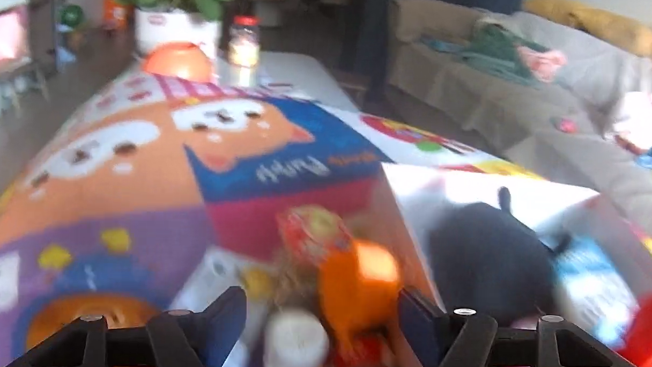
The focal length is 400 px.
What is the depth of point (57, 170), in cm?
30.7
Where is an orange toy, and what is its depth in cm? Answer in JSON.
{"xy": [358, 279], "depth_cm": 17.5}
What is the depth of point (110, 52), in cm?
272.5
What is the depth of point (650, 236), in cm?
57.6
